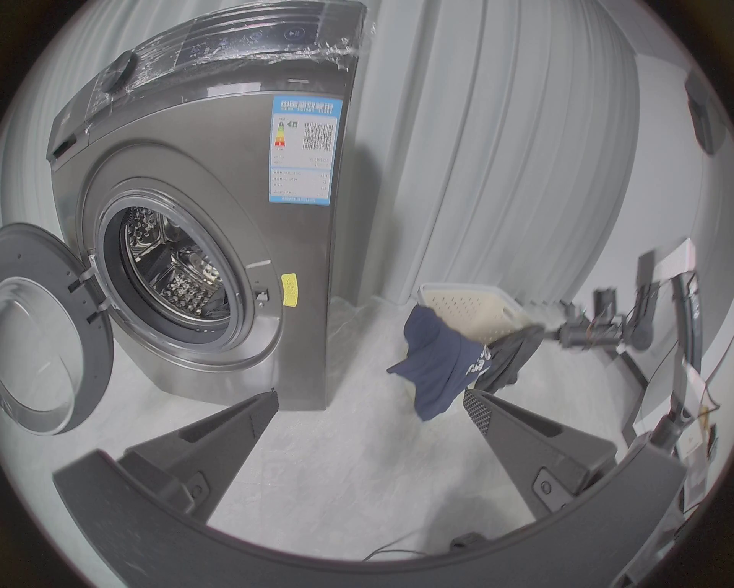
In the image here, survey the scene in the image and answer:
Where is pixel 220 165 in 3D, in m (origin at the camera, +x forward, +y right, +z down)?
(0.158, -0.156, -0.136)

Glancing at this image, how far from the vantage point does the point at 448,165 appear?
24.75 inches

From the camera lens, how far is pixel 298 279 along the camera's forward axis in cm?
25.8

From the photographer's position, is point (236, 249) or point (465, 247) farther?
point (465, 247)

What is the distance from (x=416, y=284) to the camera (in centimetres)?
105.2

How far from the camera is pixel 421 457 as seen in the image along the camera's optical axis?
48.0 cm

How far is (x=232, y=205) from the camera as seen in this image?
19.0 centimetres

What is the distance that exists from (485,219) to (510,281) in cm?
52.4

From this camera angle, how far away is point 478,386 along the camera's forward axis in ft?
1.581

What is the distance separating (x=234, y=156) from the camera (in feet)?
0.510

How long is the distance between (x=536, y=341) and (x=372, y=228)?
0.670m

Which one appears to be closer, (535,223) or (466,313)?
(466,313)

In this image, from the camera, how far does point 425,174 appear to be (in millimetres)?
687

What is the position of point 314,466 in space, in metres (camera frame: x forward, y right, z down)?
(0.428, -0.143, 0.479)

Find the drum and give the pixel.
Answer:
(172, 267)

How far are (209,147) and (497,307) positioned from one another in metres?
0.873

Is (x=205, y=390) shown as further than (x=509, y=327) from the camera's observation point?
No

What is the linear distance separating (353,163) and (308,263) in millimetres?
614
